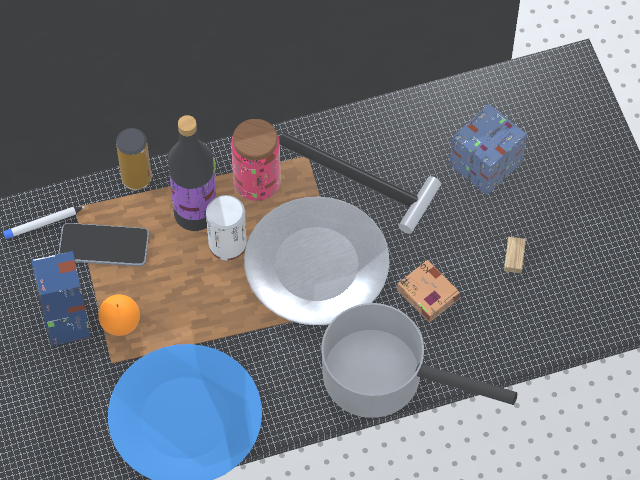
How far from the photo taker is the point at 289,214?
3859 millimetres

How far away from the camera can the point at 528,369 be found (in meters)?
3.74

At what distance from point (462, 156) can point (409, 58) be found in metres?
0.72

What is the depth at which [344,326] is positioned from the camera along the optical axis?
12.221 ft

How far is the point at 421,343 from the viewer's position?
3657mm

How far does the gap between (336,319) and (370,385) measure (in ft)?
0.43

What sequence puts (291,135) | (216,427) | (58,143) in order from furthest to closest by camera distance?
(58,143) > (291,135) > (216,427)

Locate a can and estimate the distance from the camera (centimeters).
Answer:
(133, 159), 379.8 centimeters

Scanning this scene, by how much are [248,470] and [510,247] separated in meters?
1.02

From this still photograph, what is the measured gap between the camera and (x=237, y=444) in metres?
3.66

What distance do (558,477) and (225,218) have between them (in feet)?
3.98

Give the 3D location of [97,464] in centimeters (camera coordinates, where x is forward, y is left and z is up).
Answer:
(365.2, 36.8, -37.2)

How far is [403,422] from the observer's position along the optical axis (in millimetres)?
4657

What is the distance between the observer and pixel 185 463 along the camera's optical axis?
11.961ft

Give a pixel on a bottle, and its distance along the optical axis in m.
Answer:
[191, 177], 3.693 m

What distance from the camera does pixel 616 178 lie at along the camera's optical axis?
3914 millimetres

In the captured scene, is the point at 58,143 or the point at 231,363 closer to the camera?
the point at 231,363

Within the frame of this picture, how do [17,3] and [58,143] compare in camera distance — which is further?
[58,143]

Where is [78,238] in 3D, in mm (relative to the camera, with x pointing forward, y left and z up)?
(3841, 421, 3)
